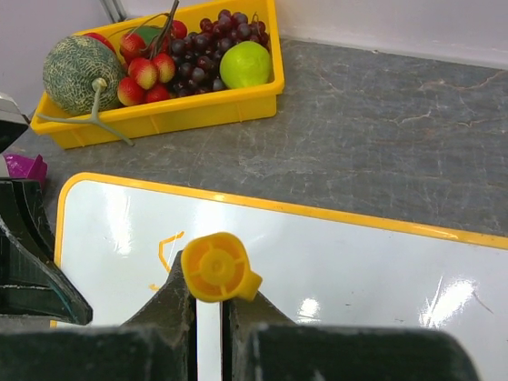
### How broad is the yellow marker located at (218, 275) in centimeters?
1.7

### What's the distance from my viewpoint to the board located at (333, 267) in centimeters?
19.7

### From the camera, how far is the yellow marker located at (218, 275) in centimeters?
8.9

